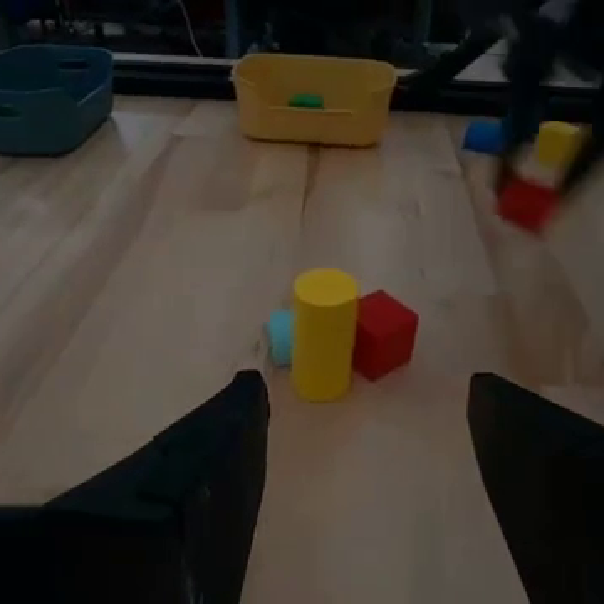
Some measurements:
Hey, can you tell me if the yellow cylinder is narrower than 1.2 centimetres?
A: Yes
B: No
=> B: No
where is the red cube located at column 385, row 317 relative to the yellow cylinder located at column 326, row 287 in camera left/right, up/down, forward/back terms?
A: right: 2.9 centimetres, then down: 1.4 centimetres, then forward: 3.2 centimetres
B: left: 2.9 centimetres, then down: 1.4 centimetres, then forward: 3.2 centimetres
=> A: right: 2.9 centimetres, then down: 1.4 centimetres, then forward: 3.2 centimetres
